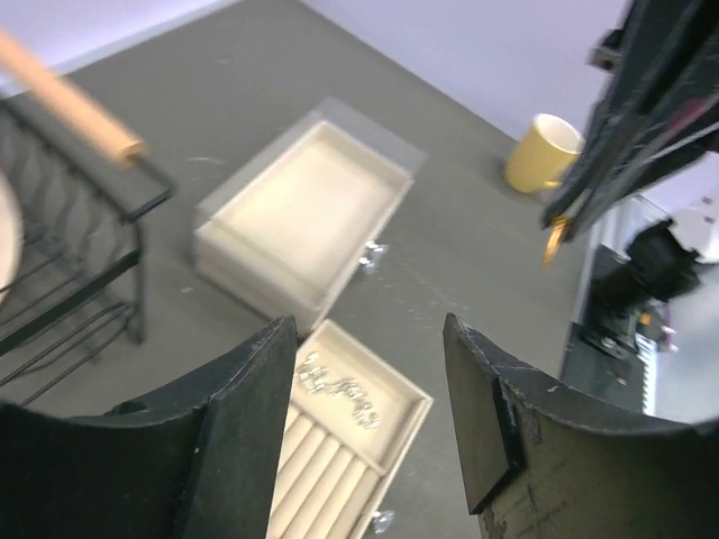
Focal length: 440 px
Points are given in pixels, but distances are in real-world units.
The segment joining pixel (230, 439) and pixel (100, 366) has a length of thirty-five centimetres.
Measured from the camera, pixel (620, 301) is sixty centimetres away.
Between pixel (446, 195) and pixel (311, 396), the distance is thirty-seven centimetres.
The straight-line distance between pixel (660, 380) and pixel (620, 301) is eleven centimetres.
Between pixel (507, 83) and pixel (660, 380), the nearer to the camera turns out to be pixel (660, 380).
From the camera's viewpoint, the farther of pixel (311, 396) and pixel (446, 195) is pixel (446, 195).
